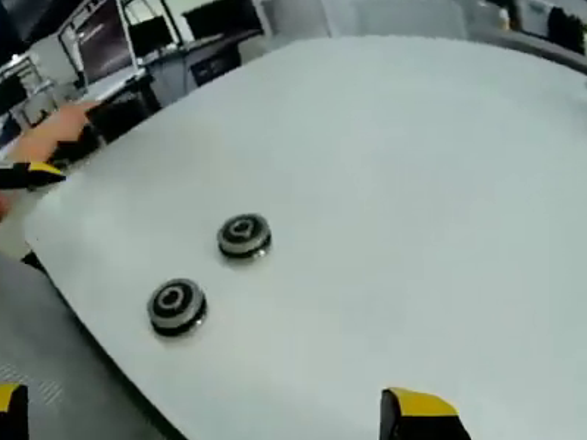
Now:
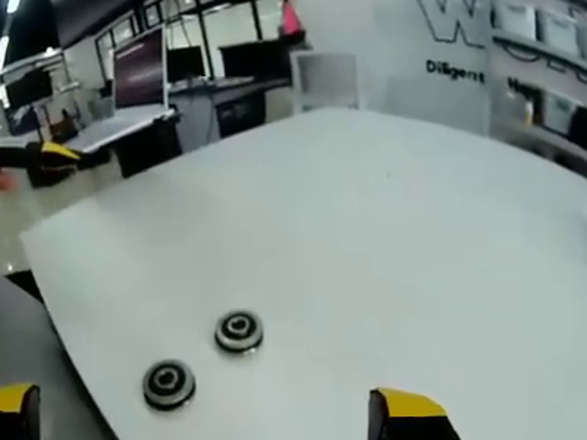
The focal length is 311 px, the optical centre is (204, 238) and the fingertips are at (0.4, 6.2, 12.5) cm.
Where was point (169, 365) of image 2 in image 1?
[173, 285]
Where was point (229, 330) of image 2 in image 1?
[232, 234]
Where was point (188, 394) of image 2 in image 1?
[197, 312]
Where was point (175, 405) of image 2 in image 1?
[184, 327]
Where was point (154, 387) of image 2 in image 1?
[159, 310]
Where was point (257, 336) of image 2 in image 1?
[263, 236]
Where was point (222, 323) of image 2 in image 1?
[224, 229]
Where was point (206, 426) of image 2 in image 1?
[217, 346]
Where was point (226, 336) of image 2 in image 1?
[230, 241]
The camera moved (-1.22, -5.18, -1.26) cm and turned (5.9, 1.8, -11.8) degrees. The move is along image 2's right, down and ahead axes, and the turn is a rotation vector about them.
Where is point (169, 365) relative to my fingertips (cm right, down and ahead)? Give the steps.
In image 1: (173, 285)
Lens distortion: too large to triangulate
Depth ≈ 24.1 cm
Right of the camera ≈ -2.9 cm
Down from the camera ≈ 10.5 cm
From the fingertips = (right, down, depth) - fingertips = (-2.9, 10.5, 24.1) - (0.4, 6.2, 12.5) = (-3.3, 4.3, 11.6) cm
Is that point where the fingertips would close? no
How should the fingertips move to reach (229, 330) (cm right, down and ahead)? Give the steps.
In image 1: (232, 234)
Lens distortion: small
Without the rotation = (232, 234) rotated by (-5.9, -1.8, 11.8) degrees = (219, 271)
Parallax in y = 271 - 330 = -59 px
Pixels from centre = 271 - 238 = 33 px
Depth = (focal length * move down - pixels from centre * move ahead) / parallax = (311 * (-5.18) - 33 * (-1.26)) / (-59) = (-1610.98 - (-41.58)) / (-59) = -1569.4 / (-59) = 26.6 cm
Right of the camera ≈ 2.2 cm
Down from the camera ≈ 8.2 cm
From the fingertips = (right, down, depth) - fingertips = (2.2, 8.2, 26.6) - (0.4, 6.2, 12.5) = (1.8, 2.0, 14.1) cm
Is that point where the fingertips would close? no
